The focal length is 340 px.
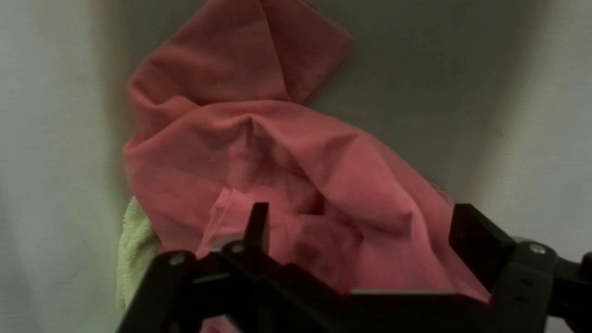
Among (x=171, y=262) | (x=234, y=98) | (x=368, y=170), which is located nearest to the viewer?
(x=171, y=262)

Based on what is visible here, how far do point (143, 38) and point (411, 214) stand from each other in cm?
16.4

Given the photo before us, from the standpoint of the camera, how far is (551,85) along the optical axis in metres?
0.173

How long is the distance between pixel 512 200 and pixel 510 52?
3.34 inches

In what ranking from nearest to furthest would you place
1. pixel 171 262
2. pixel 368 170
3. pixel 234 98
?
pixel 171 262 → pixel 368 170 → pixel 234 98

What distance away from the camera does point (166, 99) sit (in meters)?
0.183

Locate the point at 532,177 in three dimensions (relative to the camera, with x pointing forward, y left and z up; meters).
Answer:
(0.193, -0.133, -0.005)

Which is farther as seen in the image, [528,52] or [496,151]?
[496,151]

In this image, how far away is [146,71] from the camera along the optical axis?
0.178 m

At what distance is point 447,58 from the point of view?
0.174m

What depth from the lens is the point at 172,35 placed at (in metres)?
0.176

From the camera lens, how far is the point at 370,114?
0.190 m

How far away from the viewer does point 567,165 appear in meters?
0.188

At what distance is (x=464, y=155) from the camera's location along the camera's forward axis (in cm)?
19.5

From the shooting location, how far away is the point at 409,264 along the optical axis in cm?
16.3

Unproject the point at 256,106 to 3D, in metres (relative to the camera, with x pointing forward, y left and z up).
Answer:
(0.178, 0.021, 0.033)

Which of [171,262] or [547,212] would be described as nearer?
[171,262]

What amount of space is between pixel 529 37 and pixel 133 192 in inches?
8.67

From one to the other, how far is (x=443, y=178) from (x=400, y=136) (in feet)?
0.125

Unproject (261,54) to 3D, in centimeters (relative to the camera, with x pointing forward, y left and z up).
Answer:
(17.5, 1.9, 5.8)

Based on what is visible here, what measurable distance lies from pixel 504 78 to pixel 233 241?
15.9cm

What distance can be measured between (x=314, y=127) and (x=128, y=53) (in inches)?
4.25
